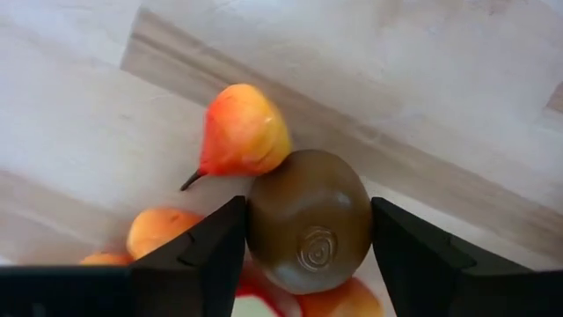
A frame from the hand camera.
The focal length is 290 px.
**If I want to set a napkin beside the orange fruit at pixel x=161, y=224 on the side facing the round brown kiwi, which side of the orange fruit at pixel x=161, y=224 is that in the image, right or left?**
right

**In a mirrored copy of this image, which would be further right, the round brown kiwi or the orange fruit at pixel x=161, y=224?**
the orange fruit

